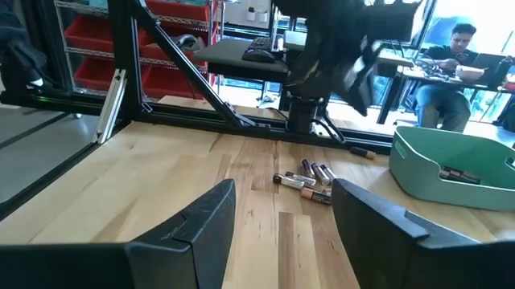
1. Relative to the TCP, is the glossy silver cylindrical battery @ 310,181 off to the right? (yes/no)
yes
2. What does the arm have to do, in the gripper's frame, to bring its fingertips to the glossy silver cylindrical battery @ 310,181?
right: 2.6 inches, down: 5.8 inches, forward: 10.7 inches
